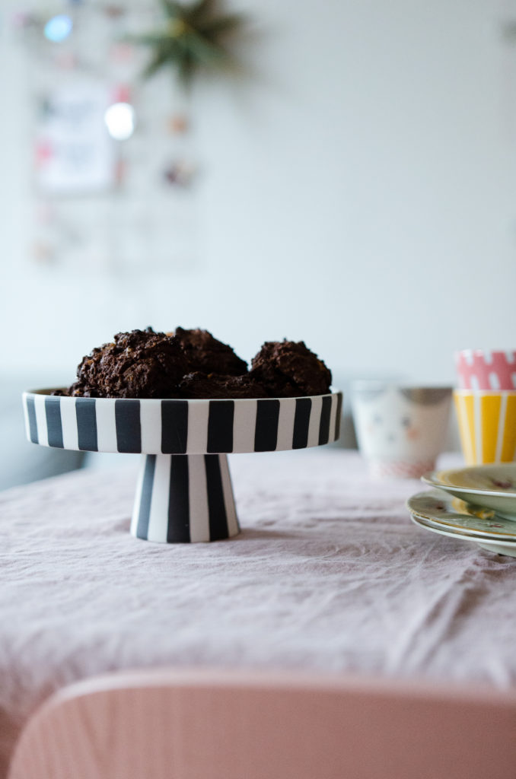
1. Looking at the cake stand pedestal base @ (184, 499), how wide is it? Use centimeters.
6.9 centimeters
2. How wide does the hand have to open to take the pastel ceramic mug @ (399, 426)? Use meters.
0.095 meters
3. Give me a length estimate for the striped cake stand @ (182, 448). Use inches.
7.9 inches
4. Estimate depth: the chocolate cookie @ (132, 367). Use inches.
24.0 inches
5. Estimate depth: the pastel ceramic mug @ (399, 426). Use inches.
34.0 inches
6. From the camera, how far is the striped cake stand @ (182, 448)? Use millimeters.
581 millimeters
